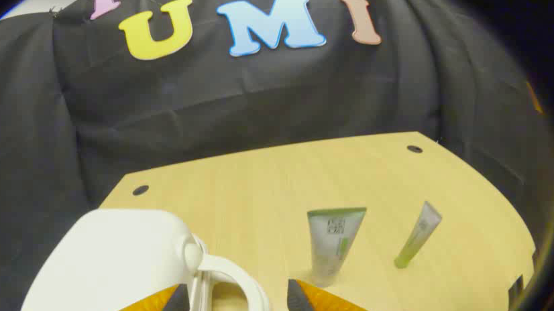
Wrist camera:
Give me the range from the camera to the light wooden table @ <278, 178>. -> 58.8 cm
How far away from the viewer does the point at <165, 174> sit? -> 67.6 cm
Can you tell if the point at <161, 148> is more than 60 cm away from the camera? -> yes
